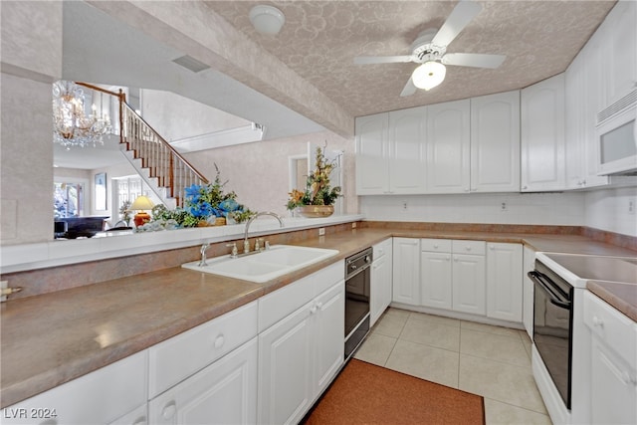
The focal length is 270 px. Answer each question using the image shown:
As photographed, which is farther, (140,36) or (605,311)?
(140,36)

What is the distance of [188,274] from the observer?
1309 mm

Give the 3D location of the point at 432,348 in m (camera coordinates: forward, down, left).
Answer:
(2.27, 1.16, -0.97)

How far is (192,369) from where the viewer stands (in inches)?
33.0

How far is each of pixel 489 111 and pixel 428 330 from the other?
2394mm

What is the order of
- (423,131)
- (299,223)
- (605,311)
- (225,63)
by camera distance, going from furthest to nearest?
(423,131)
(299,223)
(225,63)
(605,311)

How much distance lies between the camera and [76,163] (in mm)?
7941

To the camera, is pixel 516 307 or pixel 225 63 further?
pixel 516 307

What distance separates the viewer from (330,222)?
2.99 m

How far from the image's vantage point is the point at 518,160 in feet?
9.07

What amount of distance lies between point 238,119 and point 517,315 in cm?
541

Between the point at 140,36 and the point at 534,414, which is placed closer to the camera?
the point at 534,414

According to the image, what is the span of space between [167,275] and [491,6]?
2343mm

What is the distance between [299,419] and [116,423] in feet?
3.33

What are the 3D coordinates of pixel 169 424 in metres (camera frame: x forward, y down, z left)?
(0.78, 0.62, 0.43)

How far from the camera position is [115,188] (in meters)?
8.62

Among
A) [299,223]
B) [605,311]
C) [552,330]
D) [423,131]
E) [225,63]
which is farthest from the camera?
[423,131]

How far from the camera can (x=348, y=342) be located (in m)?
2.00

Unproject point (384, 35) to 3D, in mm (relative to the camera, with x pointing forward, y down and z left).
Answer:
(1855, -1234, -461)

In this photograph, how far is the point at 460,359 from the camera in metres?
2.11

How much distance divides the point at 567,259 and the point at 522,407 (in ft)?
3.10

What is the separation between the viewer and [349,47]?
200cm

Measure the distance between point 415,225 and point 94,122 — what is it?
5275 mm
